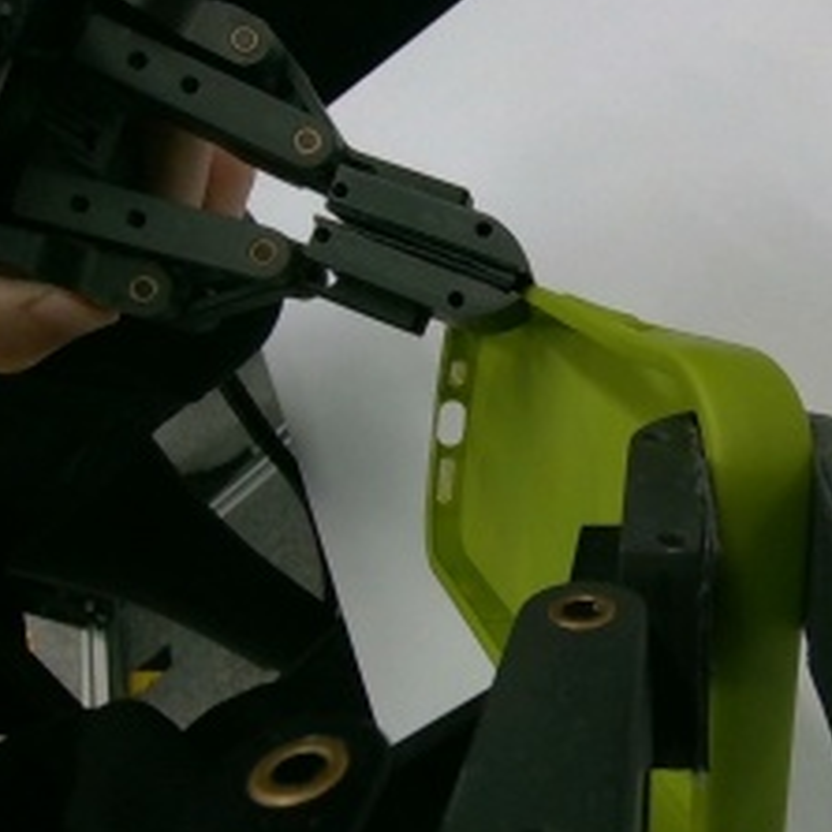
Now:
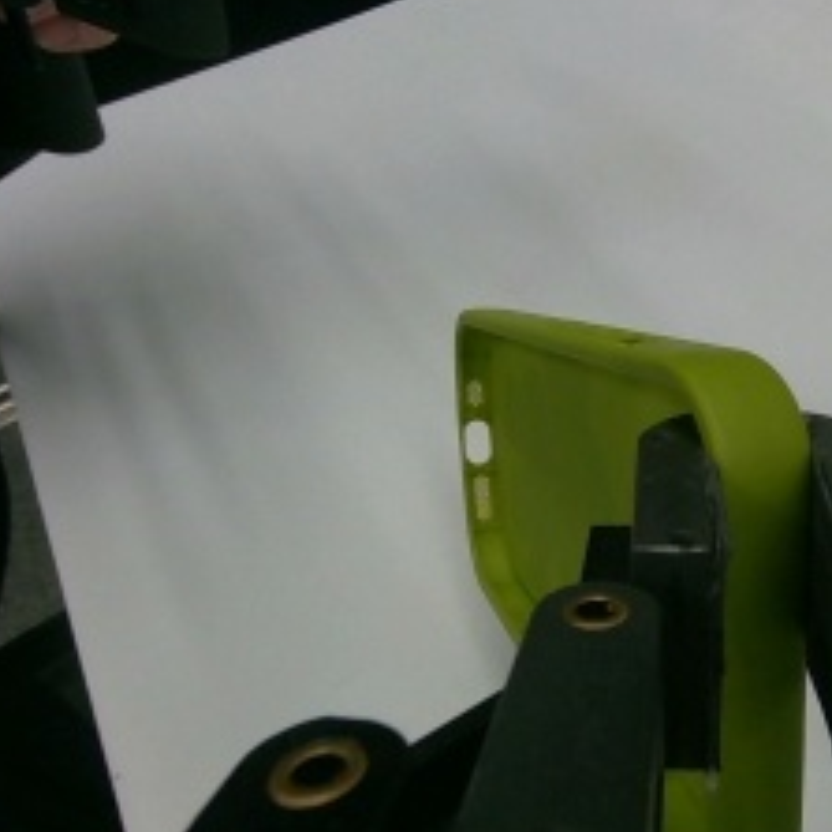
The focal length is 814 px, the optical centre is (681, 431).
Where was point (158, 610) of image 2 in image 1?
[411, 602]
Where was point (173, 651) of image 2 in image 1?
[428, 644]
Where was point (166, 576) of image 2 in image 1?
[414, 568]
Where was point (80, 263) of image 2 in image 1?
hidden
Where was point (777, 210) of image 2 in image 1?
out of view
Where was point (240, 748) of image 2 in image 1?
hidden
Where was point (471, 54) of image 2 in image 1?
out of view
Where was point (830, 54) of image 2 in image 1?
out of view
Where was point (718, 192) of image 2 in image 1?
out of view
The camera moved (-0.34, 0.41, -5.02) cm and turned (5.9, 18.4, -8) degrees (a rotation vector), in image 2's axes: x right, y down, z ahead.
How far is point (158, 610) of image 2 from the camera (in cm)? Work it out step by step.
Same point in image 1: (411, 602)
Lens distortion: small
Corrected for the turn = (411, 602) rotated by (-5.9, -18.4, 8) degrees = (25, 665)
Parallax in x = 25 − 158 = -133 px
Pixels from centre = 25 − 681 = -656 px
Depth = (focal length × move right − pixels from centre × move ahead) ÷ parallax = (814 × (-0.34) − (-656) × (-5.02)) ÷ (-133) = (-276.76 − 3293.12) ÷ (-133) = -3569.88 ÷ (-133) = 26.8 cm
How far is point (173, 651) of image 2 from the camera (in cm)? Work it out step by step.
Same point in image 1: (428, 644)
Lens distortion: small
Corrected for the turn = (428, 644) rotated by (-5.9, -18.4, 8) degrees = (38, 719)
Parallax in x = 38 − 173 = -135 px
Pixels from centre = 38 − 681 = -643 px
Depth = (focal length × move right − pixels from centre × move ahead) ÷ parallax = (814 × (-0.34) − (-643) × (-5.02)) ÷ (-135) = (-276.76 − 3227.86) ÷ (-135) = -3504.62 ÷ (-135) = 26.0 cm
